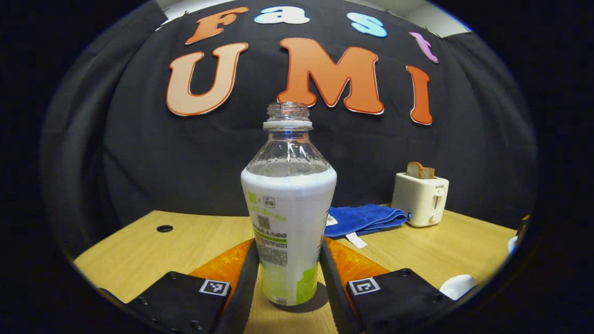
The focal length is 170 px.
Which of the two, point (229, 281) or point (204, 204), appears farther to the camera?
point (204, 204)

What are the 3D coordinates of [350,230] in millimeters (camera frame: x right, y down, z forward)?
(136, 182, 380)

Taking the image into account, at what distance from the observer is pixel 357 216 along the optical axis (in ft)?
1.422

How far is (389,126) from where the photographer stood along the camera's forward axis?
49.2 centimetres

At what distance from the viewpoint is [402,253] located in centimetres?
26.4

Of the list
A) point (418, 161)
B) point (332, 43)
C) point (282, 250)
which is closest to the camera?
point (282, 250)

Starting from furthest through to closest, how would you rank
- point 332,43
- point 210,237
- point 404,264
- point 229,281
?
1. point 332,43
2. point 210,237
3. point 404,264
4. point 229,281

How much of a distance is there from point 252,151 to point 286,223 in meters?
0.398

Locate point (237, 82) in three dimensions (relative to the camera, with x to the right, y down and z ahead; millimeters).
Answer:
(-173, -287, 414)

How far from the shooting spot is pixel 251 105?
43.3 cm

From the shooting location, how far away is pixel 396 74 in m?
0.454

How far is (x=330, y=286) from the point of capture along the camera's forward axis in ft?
0.256

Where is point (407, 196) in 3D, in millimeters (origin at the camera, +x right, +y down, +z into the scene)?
(355, 106, 446)

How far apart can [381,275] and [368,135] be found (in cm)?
49.7

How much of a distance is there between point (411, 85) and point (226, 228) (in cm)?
85.5

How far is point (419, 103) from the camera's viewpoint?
1.598ft

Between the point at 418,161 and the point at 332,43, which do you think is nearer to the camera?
the point at 332,43

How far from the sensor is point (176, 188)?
0.449m

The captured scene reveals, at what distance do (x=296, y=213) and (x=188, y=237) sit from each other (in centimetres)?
39.8

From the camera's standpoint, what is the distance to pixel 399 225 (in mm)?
386

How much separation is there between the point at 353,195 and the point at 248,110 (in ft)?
1.463

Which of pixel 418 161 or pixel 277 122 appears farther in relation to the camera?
pixel 418 161

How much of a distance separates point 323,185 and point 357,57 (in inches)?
23.56
